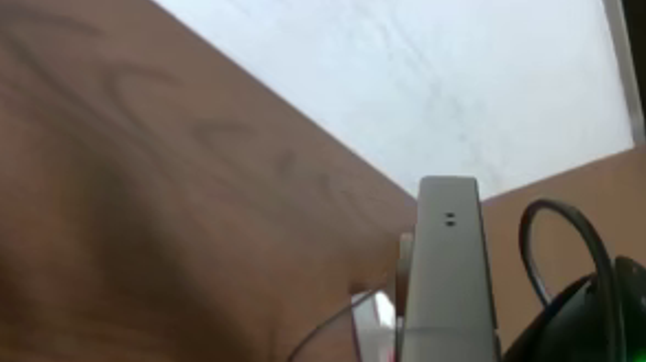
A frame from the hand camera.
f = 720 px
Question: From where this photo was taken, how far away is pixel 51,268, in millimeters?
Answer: 437 mm

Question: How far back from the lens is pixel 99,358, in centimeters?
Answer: 44.6 cm

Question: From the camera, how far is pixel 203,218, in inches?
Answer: 23.2 in

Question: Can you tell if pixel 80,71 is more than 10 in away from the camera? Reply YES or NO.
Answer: YES

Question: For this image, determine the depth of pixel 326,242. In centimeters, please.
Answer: 78.9 cm

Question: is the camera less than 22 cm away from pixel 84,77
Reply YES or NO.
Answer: NO

